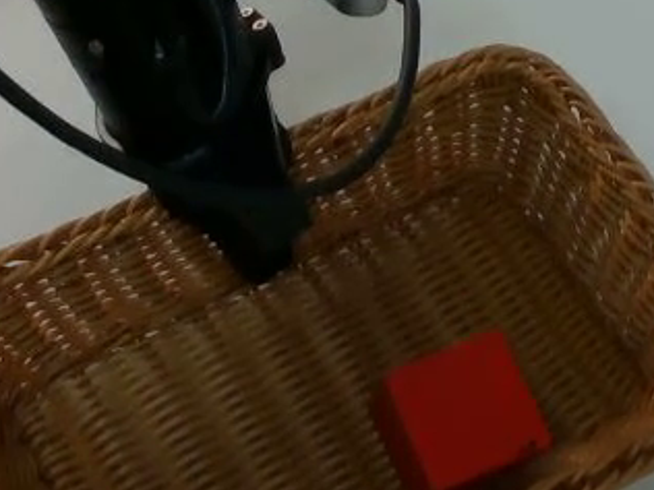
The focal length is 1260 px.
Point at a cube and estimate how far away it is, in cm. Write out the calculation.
Pixel: (460, 412)
Edges: (390, 446), (526, 385)
Apparent size = √((526 − 390)² + (446 − 385)²) = 149 px
True size ≈ 5.9 cm
Distance = focal length × true size ÷ apparent size = 1260 × 5.9 ÷ 149 = 49.9 cm
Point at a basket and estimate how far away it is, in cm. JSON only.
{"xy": [652, 238], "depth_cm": 51.5}
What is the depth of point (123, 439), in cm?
51.3
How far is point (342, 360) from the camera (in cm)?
53.4
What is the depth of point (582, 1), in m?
0.645
